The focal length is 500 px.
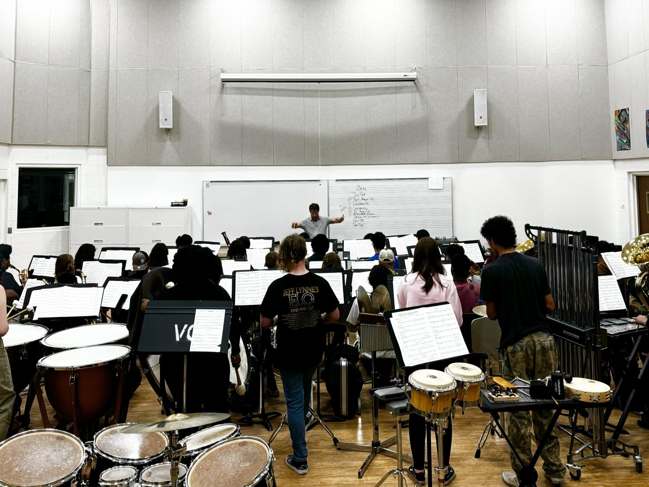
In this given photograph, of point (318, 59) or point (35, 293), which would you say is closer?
point (35, 293)

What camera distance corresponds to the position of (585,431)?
410 centimetres

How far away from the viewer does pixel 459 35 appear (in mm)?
11271

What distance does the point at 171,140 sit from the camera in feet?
37.3

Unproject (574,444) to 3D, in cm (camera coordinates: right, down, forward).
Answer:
(204, 164, 402)

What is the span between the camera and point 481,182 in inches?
447

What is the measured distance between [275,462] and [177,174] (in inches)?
345

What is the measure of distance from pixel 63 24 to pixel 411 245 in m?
8.92

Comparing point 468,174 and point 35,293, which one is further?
point 468,174

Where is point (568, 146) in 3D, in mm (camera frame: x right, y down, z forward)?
(5525, -2185, 11163)

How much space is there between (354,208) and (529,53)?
207 inches

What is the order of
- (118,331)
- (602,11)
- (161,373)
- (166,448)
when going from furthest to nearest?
(602,11) > (118,331) > (161,373) > (166,448)

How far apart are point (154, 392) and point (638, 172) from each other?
33.8ft

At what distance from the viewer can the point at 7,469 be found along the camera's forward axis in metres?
2.50

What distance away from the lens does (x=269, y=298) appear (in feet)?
11.4

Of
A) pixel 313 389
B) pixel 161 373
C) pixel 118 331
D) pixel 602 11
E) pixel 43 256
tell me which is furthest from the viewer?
pixel 602 11

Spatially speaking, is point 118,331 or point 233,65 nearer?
point 118,331

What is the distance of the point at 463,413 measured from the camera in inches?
185

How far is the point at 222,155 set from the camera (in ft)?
37.4

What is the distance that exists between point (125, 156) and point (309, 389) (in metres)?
9.17

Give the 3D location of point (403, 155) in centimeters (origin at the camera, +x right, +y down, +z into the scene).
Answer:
(182, -201, 1140)

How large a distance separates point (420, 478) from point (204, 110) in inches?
388

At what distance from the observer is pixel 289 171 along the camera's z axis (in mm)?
11507
